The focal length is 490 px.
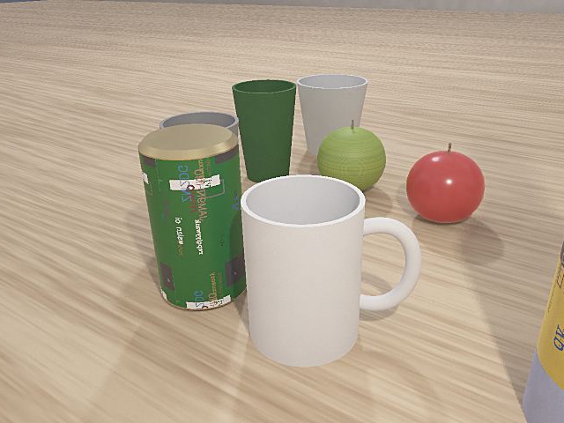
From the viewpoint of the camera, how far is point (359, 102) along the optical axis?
2.003 ft

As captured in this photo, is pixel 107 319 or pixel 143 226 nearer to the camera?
pixel 107 319

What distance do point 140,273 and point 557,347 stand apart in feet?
0.990

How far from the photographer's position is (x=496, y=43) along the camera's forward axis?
1532mm

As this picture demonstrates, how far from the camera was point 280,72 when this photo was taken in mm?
1173

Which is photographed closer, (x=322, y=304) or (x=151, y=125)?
(x=322, y=304)

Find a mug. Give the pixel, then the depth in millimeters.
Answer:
(313, 267), 272 millimeters

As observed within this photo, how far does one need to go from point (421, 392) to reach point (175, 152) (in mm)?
204

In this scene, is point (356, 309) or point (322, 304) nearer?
point (322, 304)

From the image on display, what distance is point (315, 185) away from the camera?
0.326 m

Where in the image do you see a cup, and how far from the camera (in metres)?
(265,126), 0.530 metres

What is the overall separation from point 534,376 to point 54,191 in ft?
1.665

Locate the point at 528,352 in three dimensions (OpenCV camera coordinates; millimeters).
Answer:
(156, 89, 309)

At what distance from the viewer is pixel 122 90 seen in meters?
1.035

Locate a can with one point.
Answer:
(195, 213)

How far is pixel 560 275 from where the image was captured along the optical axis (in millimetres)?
227

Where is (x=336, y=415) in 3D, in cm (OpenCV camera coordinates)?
(3.0, 11.2, 27.0)

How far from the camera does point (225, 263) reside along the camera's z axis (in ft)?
1.129

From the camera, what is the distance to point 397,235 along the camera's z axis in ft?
0.960

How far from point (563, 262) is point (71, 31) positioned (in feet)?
7.478
